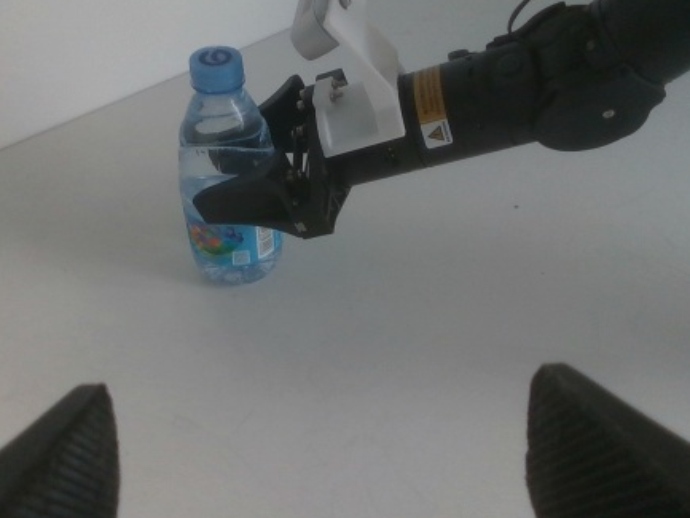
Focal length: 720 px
What is the forward (approach-axis) distance from the jaw tips to the bottle seen at (x=212, y=133)? 32.0 centimeters
quick check: the bottle seen at (x=212, y=133) left or right of the tool tip Left
